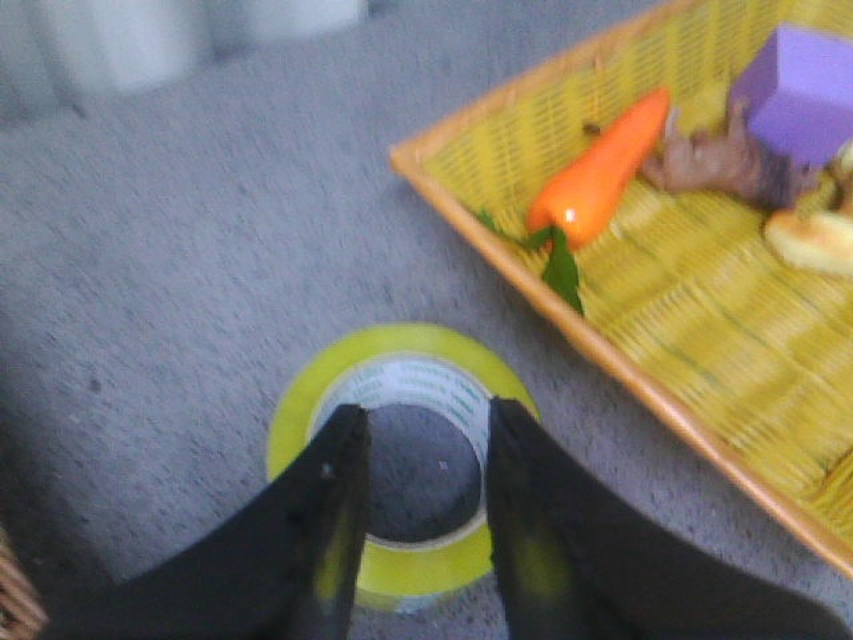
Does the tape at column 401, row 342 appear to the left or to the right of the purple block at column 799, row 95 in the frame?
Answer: left
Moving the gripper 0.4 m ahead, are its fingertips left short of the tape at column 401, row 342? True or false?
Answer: false
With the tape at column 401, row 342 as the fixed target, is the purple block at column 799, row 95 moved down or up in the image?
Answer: down
